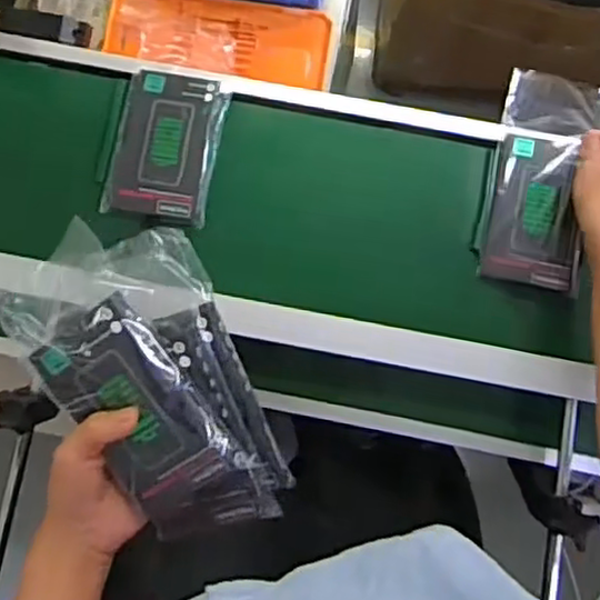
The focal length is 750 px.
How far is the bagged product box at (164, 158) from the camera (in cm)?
70.6
